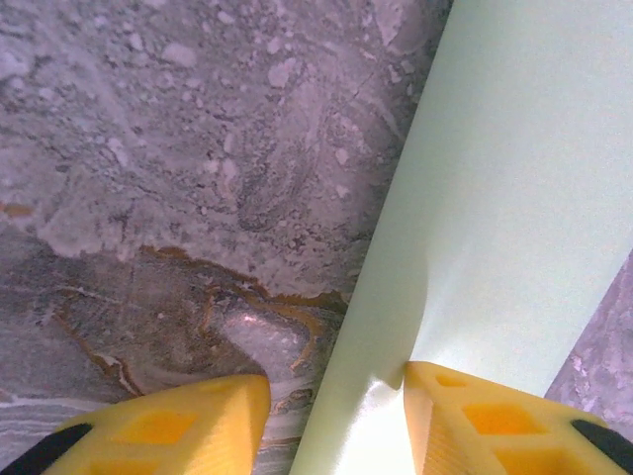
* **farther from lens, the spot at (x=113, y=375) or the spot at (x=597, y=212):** the spot at (x=597, y=212)
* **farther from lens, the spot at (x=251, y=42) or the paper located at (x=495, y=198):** the paper located at (x=495, y=198)
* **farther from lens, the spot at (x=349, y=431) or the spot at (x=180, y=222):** the spot at (x=349, y=431)
